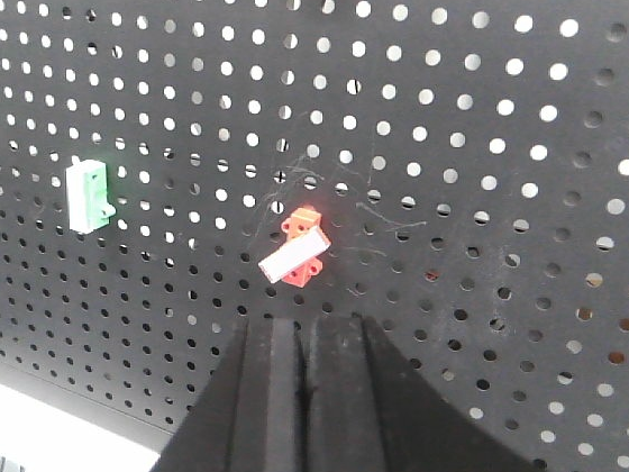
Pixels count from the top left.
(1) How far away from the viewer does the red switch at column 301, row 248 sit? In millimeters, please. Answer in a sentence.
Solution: Looking through the camera, the red switch at column 301, row 248 is about 263 mm away.
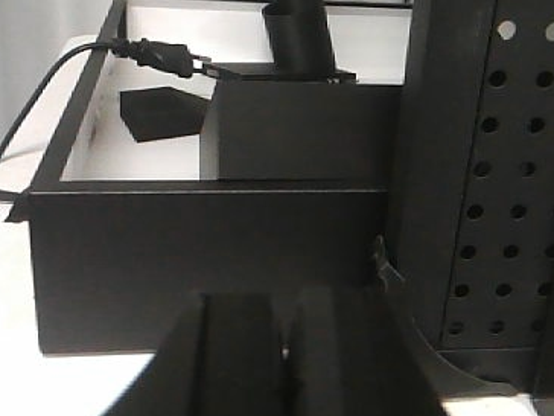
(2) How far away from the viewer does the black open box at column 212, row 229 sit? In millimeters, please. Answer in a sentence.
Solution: Looking through the camera, the black open box at column 212, row 229 is about 288 mm away.
